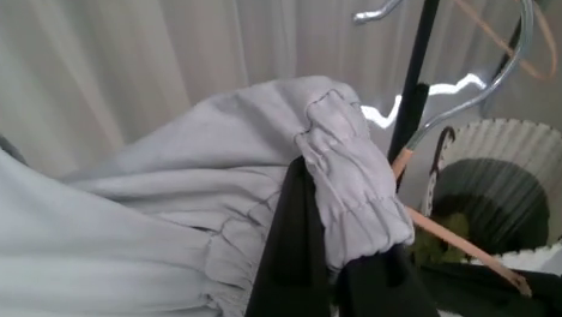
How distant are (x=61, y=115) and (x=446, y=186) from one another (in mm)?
1174

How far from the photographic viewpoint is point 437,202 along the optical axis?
48.57 inches

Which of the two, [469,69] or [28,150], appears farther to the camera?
[469,69]

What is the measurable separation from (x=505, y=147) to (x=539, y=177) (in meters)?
0.124

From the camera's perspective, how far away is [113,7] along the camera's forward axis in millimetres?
1013

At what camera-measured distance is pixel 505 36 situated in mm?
1684

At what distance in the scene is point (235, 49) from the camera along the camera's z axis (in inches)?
48.69

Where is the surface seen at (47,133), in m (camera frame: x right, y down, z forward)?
(-0.692, -0.072, 1.168)

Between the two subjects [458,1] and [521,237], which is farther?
[458,1]

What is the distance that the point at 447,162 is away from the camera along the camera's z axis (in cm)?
107.1

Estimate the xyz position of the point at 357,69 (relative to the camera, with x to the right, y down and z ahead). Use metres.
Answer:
(0.302, -0.346, 1.529)

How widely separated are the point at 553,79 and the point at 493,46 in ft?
1.151

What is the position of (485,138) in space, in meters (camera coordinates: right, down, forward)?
(0.581, -0.055, 1.089)

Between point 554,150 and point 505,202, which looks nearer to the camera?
point 554,150

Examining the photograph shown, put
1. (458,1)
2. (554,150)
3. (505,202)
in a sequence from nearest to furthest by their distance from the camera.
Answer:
(554,150) → (505,202) → (458,1)

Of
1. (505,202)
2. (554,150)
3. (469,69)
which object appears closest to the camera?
(554,150)

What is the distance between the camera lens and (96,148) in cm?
127.0

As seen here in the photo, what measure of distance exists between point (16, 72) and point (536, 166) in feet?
4.695

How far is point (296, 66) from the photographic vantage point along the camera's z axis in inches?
54.06

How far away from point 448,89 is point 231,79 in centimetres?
107.2

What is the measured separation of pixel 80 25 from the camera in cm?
100.5

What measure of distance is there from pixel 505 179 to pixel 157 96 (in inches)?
43.80

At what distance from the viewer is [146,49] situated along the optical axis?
1127 millimetres
